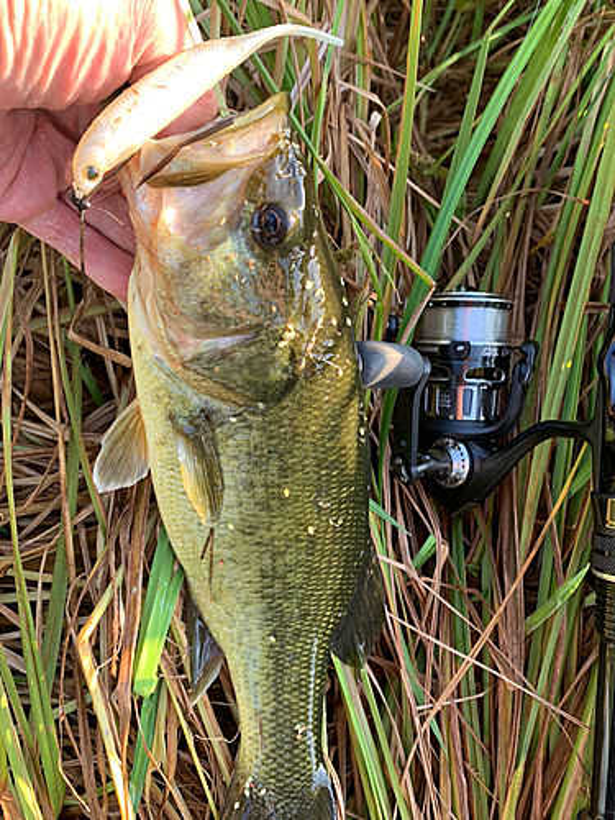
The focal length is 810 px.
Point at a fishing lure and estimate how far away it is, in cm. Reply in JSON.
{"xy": [164, 102], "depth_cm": 34.7}
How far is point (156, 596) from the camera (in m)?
0.466
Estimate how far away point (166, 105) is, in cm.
34.8
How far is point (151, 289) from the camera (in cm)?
39.1
